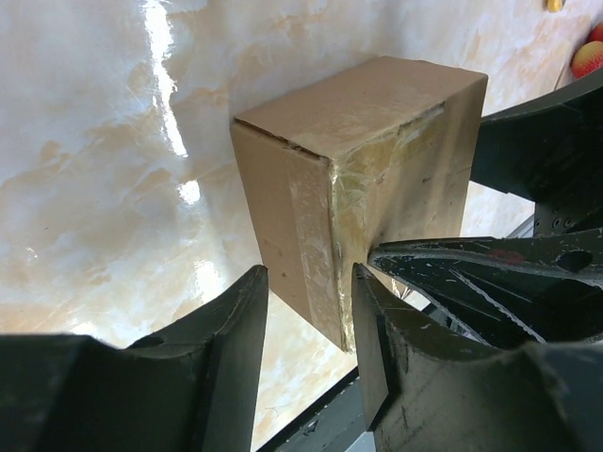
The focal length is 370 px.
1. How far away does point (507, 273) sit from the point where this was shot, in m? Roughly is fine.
I'd estimate 0.14 m.
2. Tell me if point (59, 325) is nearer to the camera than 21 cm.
Yes
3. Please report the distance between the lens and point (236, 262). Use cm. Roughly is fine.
About 19 cm from the camera.
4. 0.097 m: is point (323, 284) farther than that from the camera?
Yes
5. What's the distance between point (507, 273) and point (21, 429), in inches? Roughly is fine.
Straight line: 6 in.
